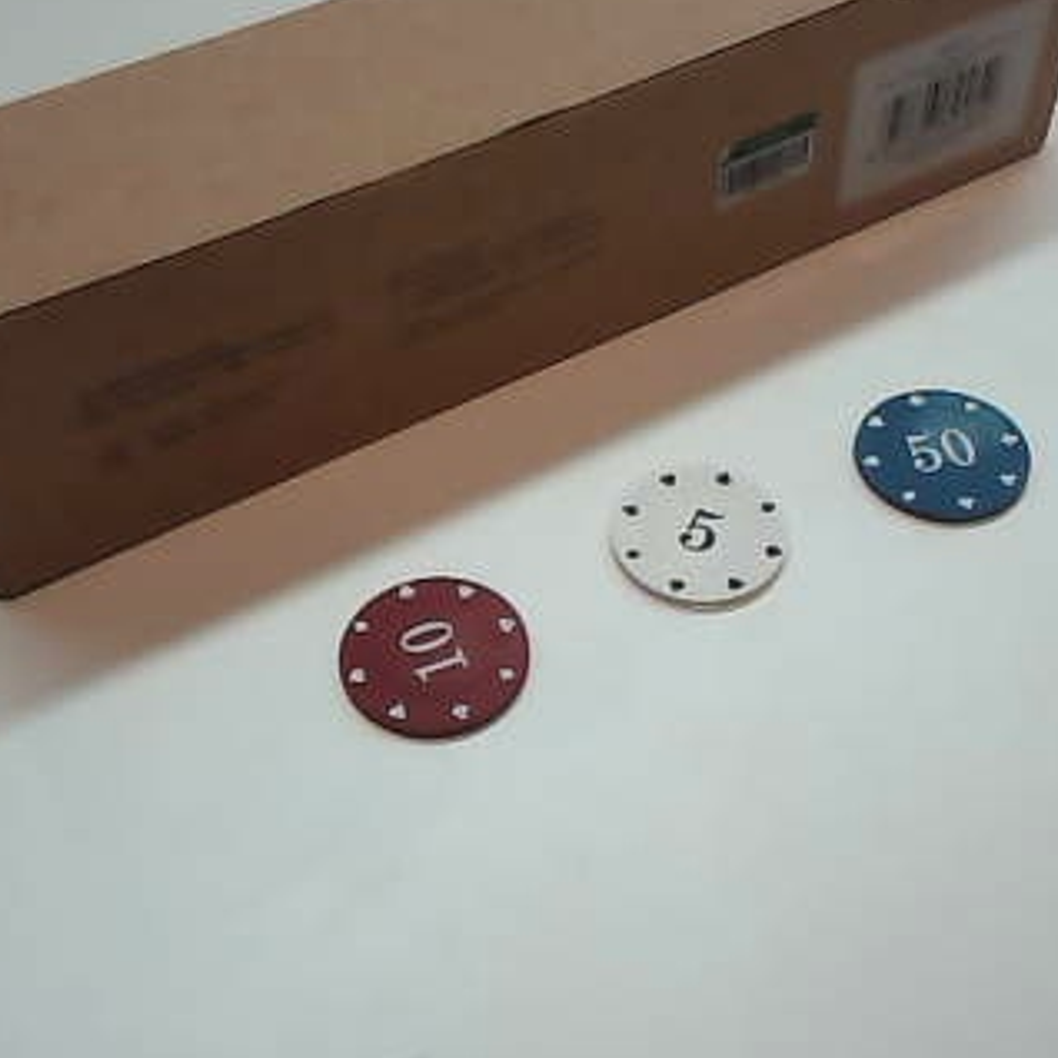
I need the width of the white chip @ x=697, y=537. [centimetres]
3.7 centimetres
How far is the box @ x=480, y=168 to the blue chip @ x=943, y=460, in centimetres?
11.9 centimetres
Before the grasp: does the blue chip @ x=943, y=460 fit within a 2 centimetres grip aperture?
No
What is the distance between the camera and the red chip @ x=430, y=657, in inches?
11.8 inches
